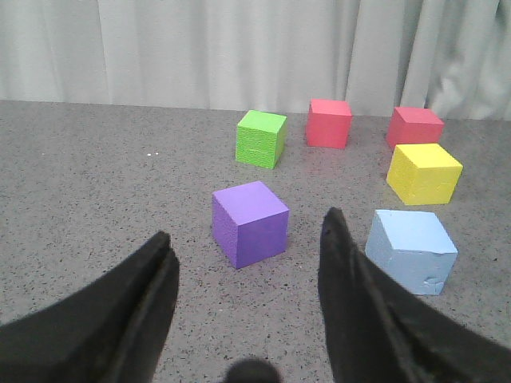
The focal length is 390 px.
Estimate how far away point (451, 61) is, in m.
0.73
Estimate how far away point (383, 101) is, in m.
0.75
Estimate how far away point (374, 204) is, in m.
0.52
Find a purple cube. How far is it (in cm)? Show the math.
Pixel: (251, 217)
Opposite edges: (240, 185), (261, 259)
Size in pixels = √((261 - 240)² + (259 - 185)²) = 77 px
True size ≈ 8.1 cm
Depth = focal length · true size / size in pixels = 390 · 8.1 / 77 = 41.0 cm
